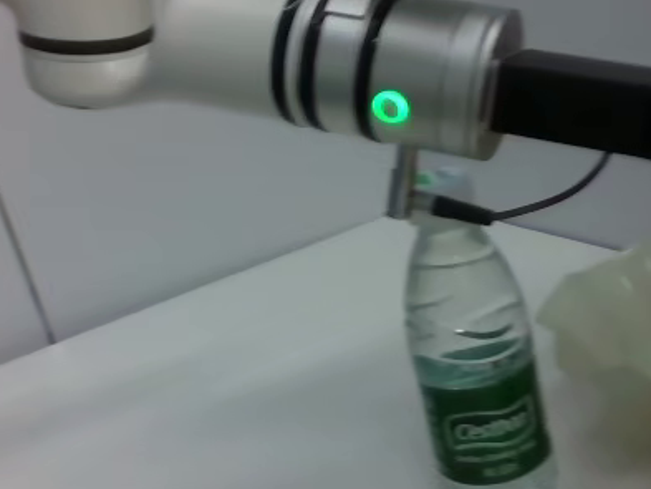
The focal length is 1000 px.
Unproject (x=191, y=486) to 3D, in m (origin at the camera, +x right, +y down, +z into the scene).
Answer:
(-0.082, 0.147, 0.610)

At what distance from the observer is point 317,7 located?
1.391ft

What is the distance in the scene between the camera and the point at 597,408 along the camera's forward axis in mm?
578

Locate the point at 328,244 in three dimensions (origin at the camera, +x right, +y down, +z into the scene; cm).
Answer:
(0.3, 0.0, 101.2)

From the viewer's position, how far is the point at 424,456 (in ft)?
1.893

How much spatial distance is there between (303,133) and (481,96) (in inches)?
24.20

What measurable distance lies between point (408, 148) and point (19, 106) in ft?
1.817

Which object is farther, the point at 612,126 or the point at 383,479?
the point at 383,479

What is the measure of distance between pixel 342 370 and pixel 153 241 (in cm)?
32.4

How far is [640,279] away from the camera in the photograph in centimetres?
63.7

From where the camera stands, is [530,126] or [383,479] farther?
[383,479]

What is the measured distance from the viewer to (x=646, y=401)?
51.0cm

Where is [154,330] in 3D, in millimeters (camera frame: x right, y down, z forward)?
(-152, 77, 896)

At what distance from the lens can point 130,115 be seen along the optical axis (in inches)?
37.10

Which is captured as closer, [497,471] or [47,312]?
[497,471]

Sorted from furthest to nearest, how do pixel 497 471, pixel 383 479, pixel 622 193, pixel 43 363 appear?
1. pixel 43 363
2. pixel 622 193
3. pixel 383 479
4. pixel 497 471

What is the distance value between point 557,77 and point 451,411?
0.168m

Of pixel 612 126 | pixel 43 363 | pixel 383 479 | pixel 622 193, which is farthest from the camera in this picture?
pixel 43 363

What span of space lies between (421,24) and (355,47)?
29 millimetres

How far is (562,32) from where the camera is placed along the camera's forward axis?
780 mm

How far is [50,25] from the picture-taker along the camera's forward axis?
0.442 metres

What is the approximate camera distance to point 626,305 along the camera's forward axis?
2.060 ft

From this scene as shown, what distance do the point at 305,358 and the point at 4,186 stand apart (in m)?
0.340
